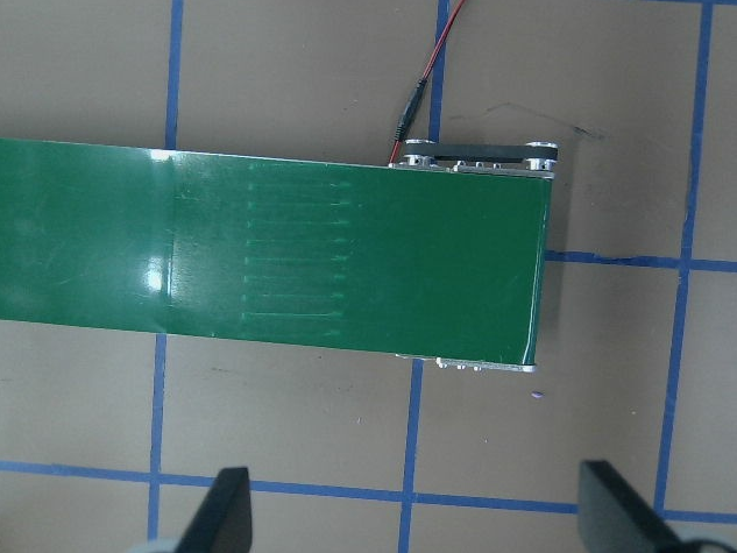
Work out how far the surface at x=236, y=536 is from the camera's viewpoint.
Approximately 5.1 inches

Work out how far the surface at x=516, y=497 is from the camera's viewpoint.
Approximately 20.4 inches

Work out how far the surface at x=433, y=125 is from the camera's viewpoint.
Approximately 19.4 inches

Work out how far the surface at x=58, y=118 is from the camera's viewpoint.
Approximately 19.8 inches

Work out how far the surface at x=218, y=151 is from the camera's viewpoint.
Approximately 19.7 inches

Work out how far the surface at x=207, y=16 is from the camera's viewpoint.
Approximately 19.4 inches

